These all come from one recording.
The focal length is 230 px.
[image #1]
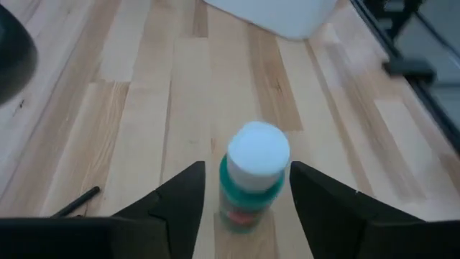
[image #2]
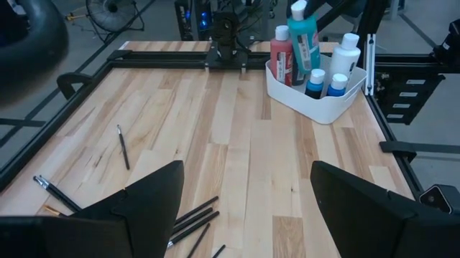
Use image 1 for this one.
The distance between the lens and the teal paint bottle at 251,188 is one hundred two millimetres.
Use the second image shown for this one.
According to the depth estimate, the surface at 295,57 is five hundred three millimetres from the camera.
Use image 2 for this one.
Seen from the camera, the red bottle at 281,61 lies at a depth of five hundred eight millimetres.
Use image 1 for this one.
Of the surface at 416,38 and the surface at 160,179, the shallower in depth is the surface at 160,179.
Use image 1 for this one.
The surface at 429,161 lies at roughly two hundred fifteen millimetres from the camera.
